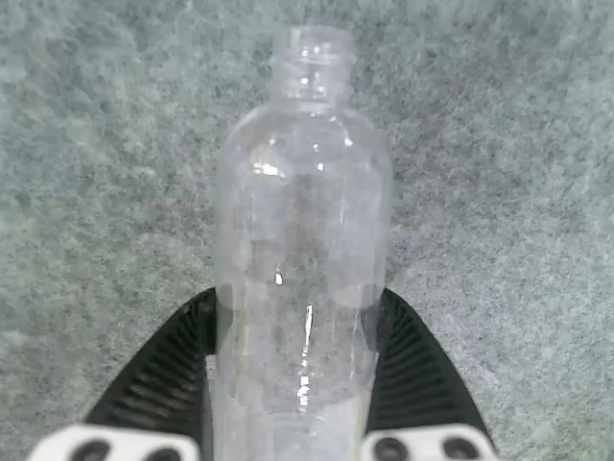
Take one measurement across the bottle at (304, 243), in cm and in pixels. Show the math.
Actual span ≈ 5.8 cm
Edges: (216, 242), (385, 245)
Span in pixels = √((385 − 216)² + (245 − 242)²) = 169 px
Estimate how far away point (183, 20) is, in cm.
12.8
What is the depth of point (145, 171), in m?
0.14
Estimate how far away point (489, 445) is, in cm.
7.6
